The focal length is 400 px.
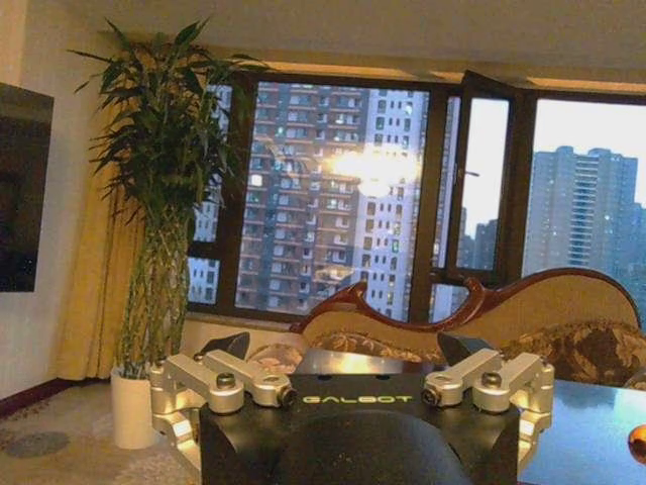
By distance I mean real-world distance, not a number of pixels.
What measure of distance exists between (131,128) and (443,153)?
178.6 cm

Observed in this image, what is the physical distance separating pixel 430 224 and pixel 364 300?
0.893 meters

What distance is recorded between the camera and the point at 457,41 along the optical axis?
197.4cm

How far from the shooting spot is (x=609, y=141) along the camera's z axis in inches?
98.09

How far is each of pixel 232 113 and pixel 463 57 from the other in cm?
136.8

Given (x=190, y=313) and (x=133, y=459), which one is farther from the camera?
(x=190, y=313)

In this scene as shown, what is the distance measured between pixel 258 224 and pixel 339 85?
1023 mm

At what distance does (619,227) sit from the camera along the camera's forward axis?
2.491 m

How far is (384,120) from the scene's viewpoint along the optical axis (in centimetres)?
253.9

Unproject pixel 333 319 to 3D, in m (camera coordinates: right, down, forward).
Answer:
(0.039, 0.333, 1.840)

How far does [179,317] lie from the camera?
6.001ft

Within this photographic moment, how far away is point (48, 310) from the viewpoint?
1969 mm

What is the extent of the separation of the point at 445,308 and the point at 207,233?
5.188ft

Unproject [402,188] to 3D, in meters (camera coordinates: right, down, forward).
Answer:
(0.490, -0.373, 2.542)

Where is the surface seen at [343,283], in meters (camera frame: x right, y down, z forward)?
(0.119, 0.230, 2.548)

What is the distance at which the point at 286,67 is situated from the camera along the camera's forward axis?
2.461 metres

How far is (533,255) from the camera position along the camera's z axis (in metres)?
2.505

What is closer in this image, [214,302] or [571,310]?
[571,310]

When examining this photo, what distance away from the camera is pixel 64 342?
2077 mm

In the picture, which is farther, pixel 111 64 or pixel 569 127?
pixel 569 127

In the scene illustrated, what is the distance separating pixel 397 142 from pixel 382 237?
0.610 meters
